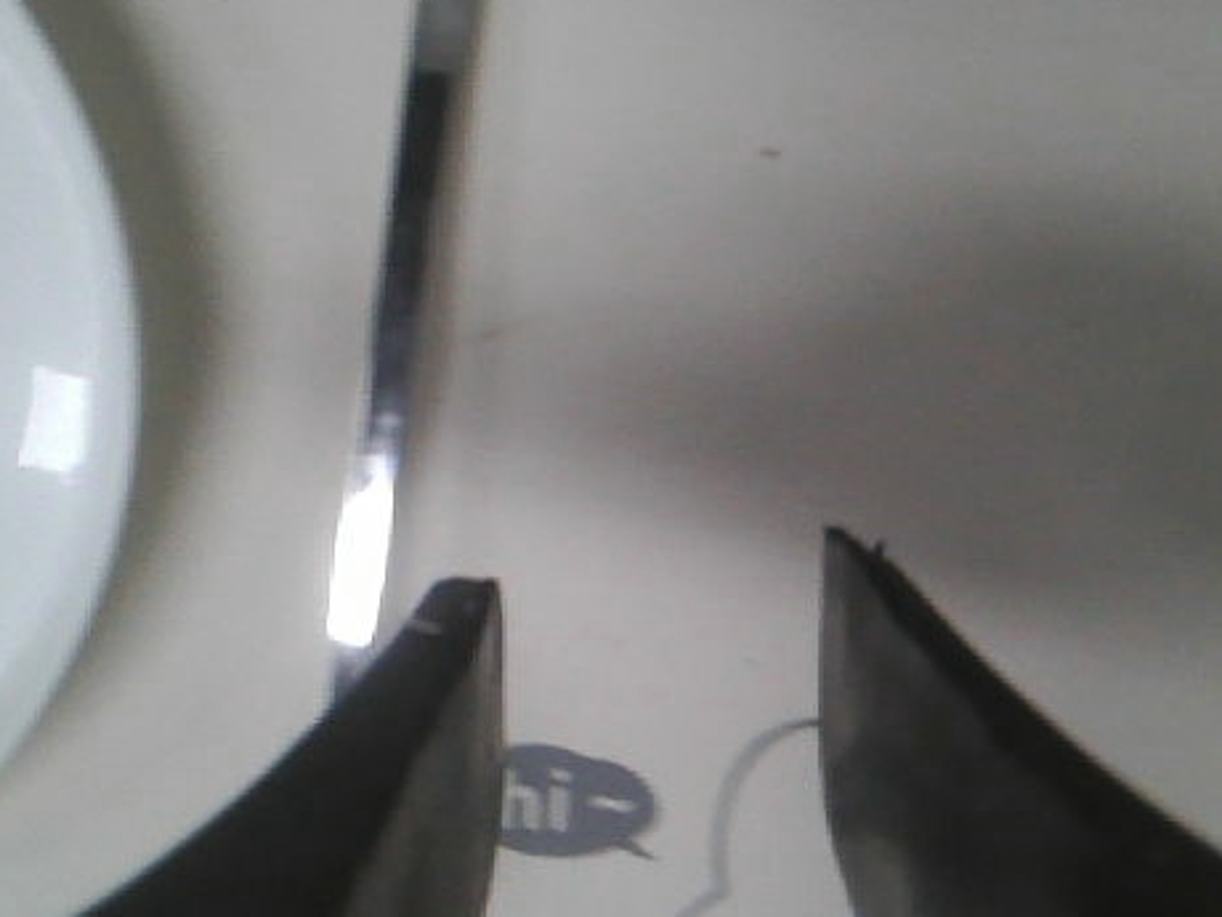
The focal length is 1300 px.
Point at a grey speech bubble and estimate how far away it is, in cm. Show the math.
Position in the image: (567, 806)
Opposite edges: (575, 853), (585, 756)
Span in the image = sqrt((585 - 575)^2 + (853 - 756)^2) = 98 px
True span ≈ 1.6 cm
Depth = focal length * true span / span in the image = 1300 * 1.6 / 98 = 21.2 cm
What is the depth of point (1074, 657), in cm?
20.3
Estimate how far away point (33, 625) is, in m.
0.204
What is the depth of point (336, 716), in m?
0.089
